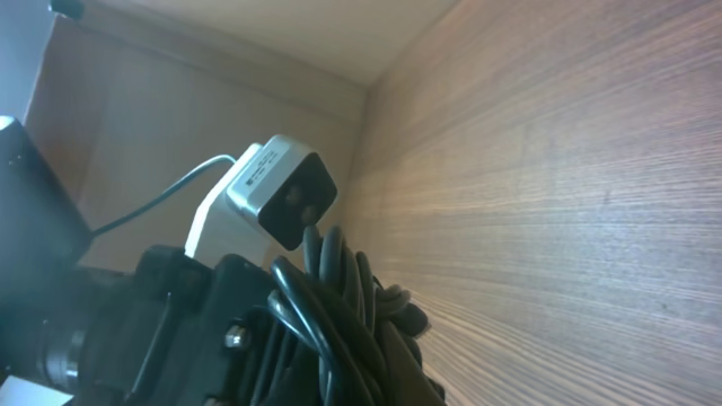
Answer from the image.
How far away does point [592, 77] sit from the point where this was shot, in millimeters? Tell me briefly.
Answer:
About 346 mm from the camera.
Depth of point [232, 292] from the viewer, in millimeters? Tell me briefly.
Answer:
About 134 mm from the camera.
In this picture, how far from the camera is point [183, 60], in millimeters? Tell me briefly.
Answer:
Somewhere near 885 mm.
Camera distance of point [489, 188], in millimeters? Tell me briefly.
Answer:
Somewhere near 449 mm.
Work out how far point [179, 61] is from the camera's viewpoint. (in millimeters) Tell me briefly.
Answer:
Looks like 882 mm.
